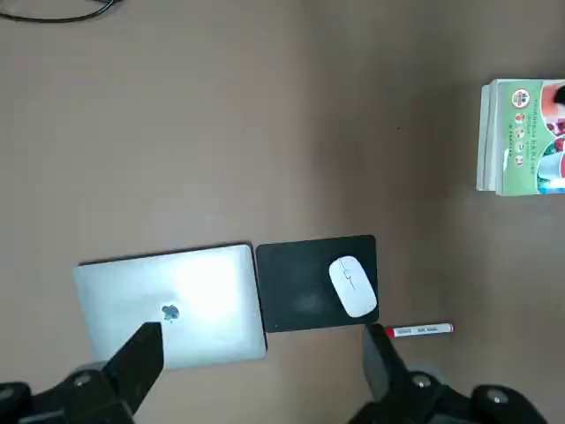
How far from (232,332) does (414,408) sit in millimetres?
561

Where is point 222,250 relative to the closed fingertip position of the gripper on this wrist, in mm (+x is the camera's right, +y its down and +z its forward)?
(-95, 6, 425)

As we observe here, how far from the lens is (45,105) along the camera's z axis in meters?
0.54

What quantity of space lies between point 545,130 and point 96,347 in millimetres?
831

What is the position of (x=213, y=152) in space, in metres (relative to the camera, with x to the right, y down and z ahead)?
(-0.116, -0.106, 0.563)

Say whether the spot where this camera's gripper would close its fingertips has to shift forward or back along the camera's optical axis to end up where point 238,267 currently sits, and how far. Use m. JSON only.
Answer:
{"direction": "forward", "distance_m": 0.431}

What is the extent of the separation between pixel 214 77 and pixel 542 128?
52.1 centimetres

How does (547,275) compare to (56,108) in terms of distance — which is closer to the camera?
(56,108)

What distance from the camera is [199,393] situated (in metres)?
0.63

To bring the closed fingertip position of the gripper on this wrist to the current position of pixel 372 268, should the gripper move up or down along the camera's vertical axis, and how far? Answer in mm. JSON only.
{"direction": "down", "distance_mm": 40}

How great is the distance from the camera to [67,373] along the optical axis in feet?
2.02

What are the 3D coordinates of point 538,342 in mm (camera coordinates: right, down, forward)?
(477, 235, 636)

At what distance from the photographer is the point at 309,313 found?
609 mm

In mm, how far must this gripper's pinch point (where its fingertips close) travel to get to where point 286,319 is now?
473

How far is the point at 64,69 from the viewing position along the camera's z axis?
536mm

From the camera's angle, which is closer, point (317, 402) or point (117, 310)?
point (117, 310)

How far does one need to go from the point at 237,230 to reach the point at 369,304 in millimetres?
262

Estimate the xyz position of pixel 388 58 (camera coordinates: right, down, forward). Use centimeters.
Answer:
(16.9, -25.5, 54.8)

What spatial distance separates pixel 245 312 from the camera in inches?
23.65

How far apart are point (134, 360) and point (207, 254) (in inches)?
18.69

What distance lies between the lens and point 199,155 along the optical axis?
56.3 centimetres

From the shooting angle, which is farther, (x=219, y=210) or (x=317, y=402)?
(x=317, y=402)

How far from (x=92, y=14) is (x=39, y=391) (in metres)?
0.66

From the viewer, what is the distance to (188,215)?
1.897ft

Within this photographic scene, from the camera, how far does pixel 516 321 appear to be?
0.63 m
